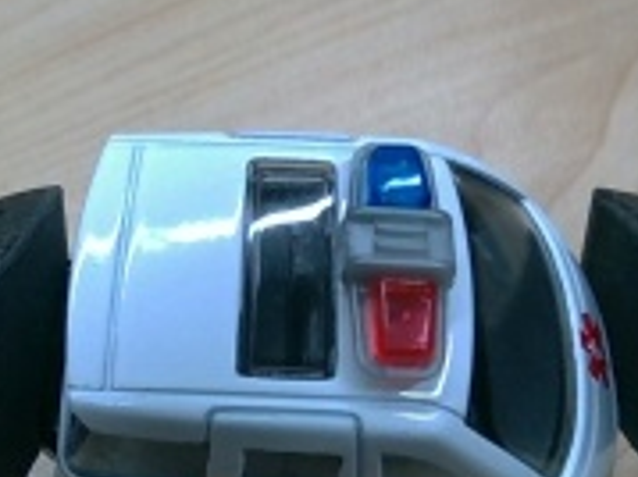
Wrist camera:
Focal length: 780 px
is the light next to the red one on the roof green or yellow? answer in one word blue
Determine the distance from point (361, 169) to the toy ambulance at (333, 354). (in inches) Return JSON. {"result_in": 0.9}
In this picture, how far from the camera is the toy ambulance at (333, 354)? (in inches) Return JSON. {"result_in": 3.1}
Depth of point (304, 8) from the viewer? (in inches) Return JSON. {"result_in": 7.3}
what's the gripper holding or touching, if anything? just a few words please a white toy ambulance
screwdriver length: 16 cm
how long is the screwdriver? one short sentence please the screwdriver is 16 cm long.
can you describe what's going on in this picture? a white toy ambulance with a blue and red light bar on its roof sits between two dark gripper fingers. behind it is a light surface with a wood grain look.
